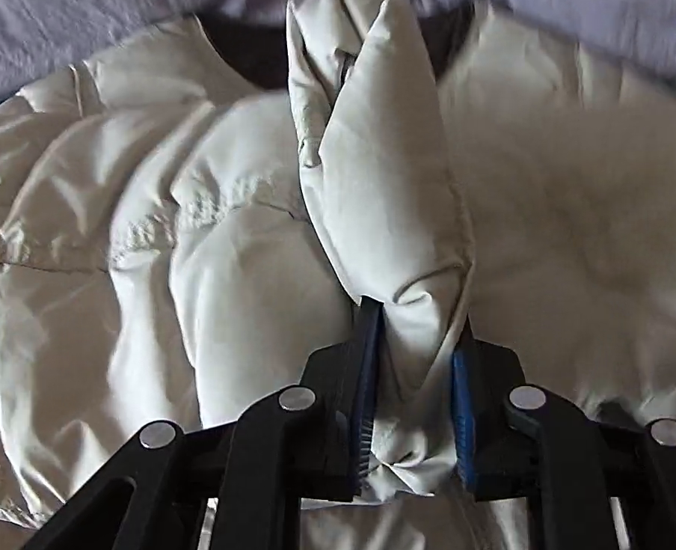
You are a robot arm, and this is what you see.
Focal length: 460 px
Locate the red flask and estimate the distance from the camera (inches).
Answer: I don't see any red flask in this image.
